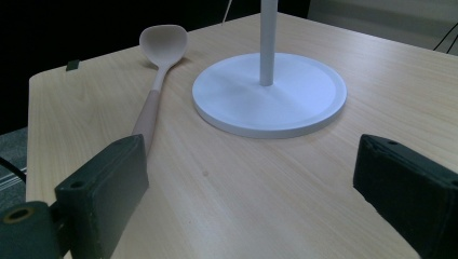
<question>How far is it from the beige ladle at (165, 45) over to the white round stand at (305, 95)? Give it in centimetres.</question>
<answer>About 27 centimetres, straight-line.</answer>
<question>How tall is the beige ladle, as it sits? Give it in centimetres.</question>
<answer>It stands 5 centimetres high.</answer>
